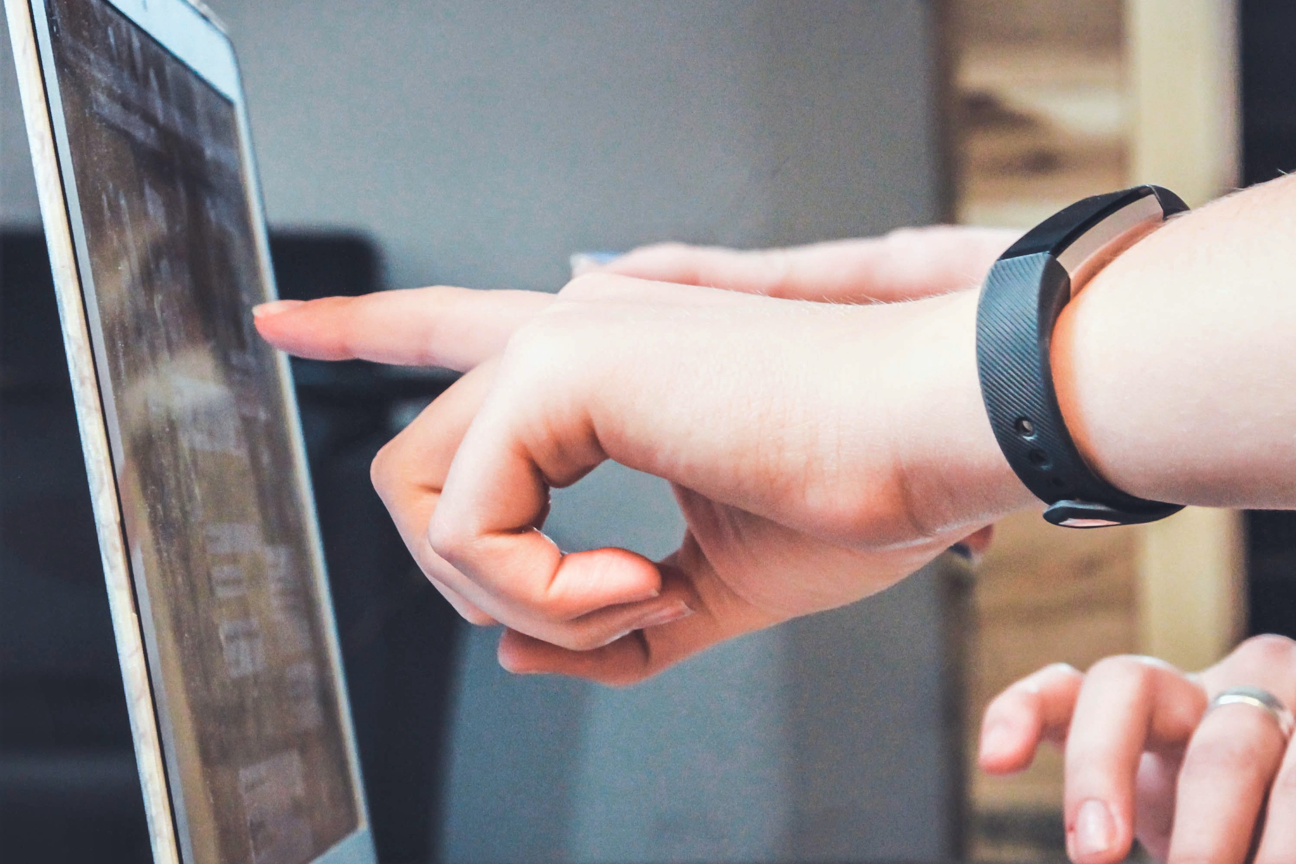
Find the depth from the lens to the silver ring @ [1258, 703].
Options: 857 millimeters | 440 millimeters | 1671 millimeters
440 millimeters
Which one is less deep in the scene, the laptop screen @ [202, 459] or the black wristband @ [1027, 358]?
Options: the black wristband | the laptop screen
the black wristband
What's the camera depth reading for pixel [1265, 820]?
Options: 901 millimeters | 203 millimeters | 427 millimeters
427 millimeters
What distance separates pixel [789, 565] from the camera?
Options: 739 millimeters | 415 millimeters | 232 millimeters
415 millimeters
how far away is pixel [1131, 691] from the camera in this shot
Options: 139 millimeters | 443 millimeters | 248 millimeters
443 millimeters
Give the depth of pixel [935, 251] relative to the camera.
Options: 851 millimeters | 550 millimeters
550 millimeters
